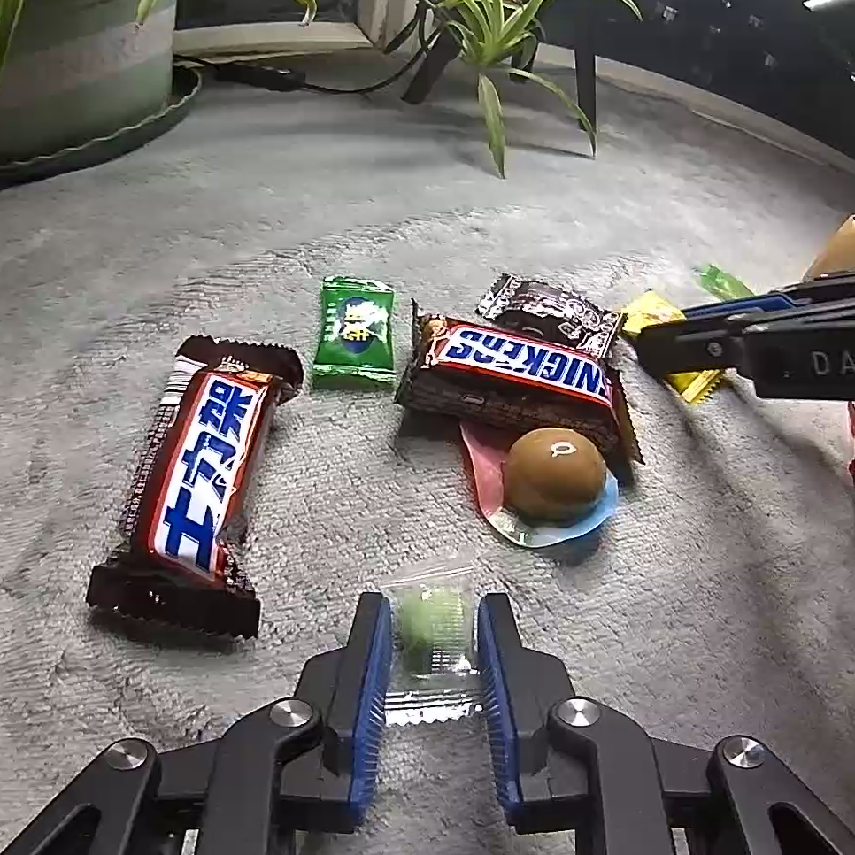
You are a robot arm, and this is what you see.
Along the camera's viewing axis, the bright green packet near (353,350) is 6.5 in out.
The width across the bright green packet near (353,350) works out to 0.9 in.
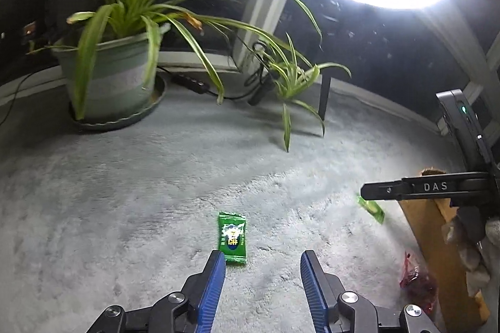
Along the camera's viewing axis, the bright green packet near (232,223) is 7.8 in out.
